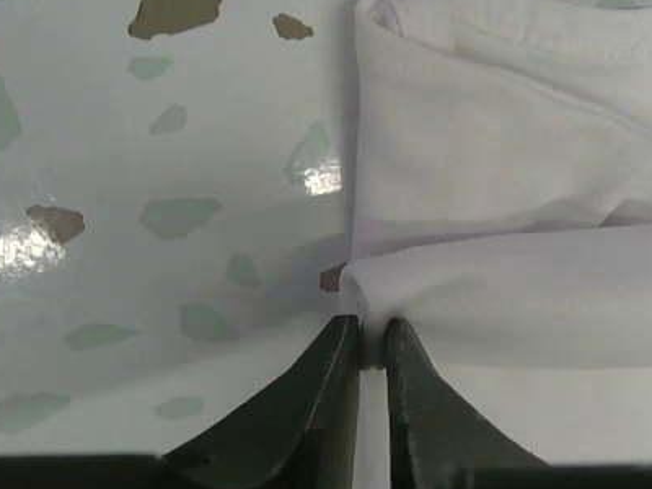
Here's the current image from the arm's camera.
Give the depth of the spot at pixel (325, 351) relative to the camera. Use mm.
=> The spot at pixel (325, 351) sits about 118 millimeters away.
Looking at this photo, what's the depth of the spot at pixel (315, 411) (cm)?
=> It's about 9 centimeters away.
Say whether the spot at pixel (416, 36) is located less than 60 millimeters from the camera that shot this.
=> no
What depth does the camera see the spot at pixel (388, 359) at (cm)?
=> 11 centimeters or so.
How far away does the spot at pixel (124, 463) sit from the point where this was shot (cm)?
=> Approximately 4 centimeters.
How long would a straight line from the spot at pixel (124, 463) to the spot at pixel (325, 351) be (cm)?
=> Roughly 8 centimeters.
